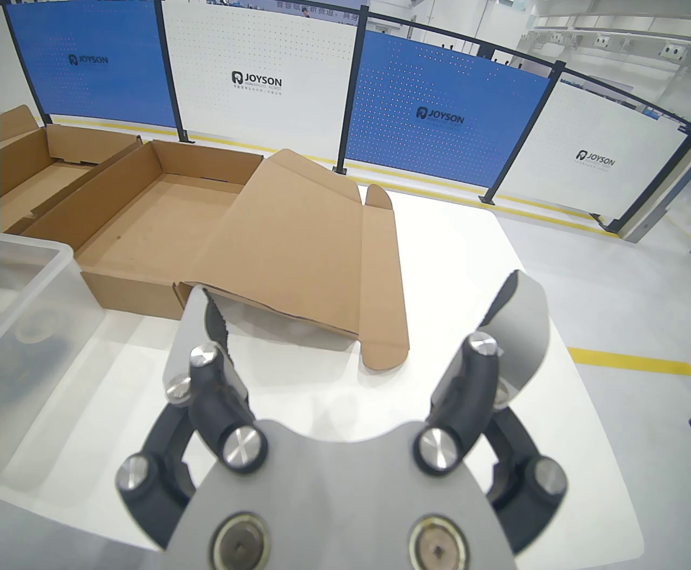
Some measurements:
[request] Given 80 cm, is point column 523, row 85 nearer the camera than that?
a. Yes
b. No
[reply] b
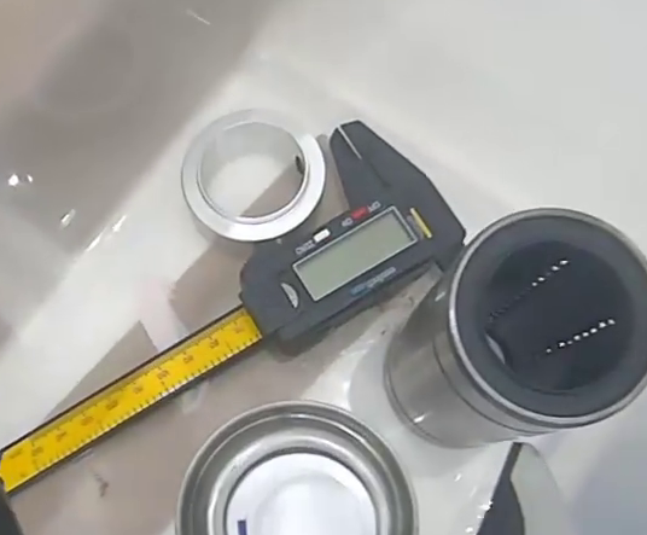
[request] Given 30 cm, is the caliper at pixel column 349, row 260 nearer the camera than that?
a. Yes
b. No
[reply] a
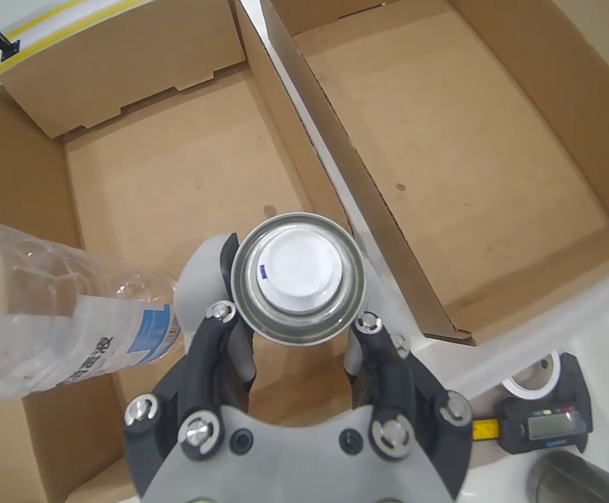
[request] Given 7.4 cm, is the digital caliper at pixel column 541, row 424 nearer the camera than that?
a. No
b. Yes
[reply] a
